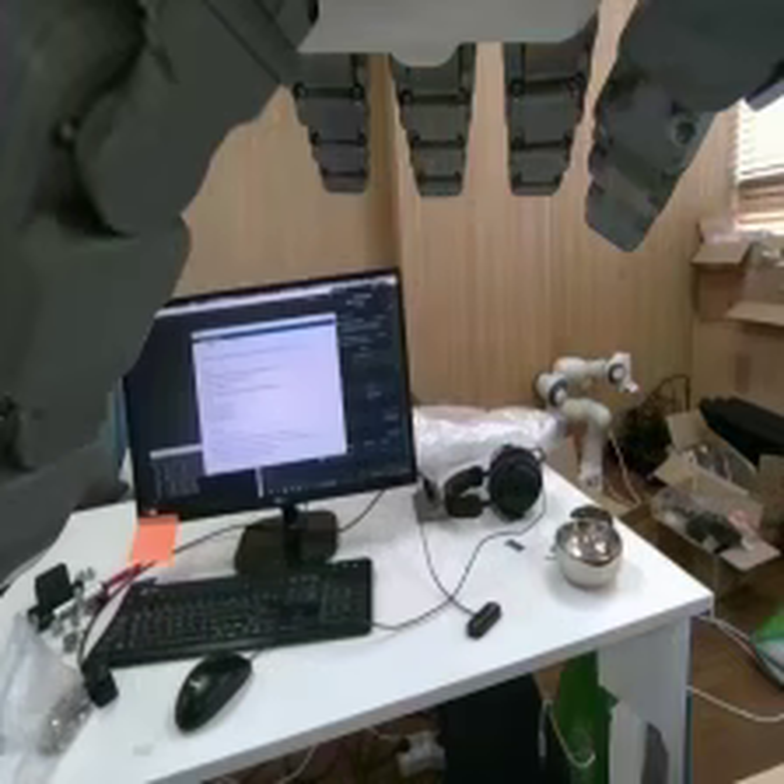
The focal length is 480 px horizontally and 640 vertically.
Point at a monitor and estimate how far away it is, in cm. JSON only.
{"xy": [288, 397], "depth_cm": 92.8}
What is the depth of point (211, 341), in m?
0.910
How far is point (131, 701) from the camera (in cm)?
66.5
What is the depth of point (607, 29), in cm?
263.9
